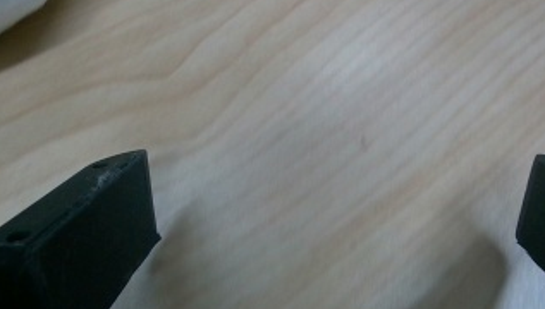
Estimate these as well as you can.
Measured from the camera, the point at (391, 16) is 13.1 cm away.
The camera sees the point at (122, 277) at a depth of 7.8 cm.
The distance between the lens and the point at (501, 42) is 12.3 cm.
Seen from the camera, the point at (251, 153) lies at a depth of 11.2 cm.
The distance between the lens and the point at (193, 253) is 10.1 cm.
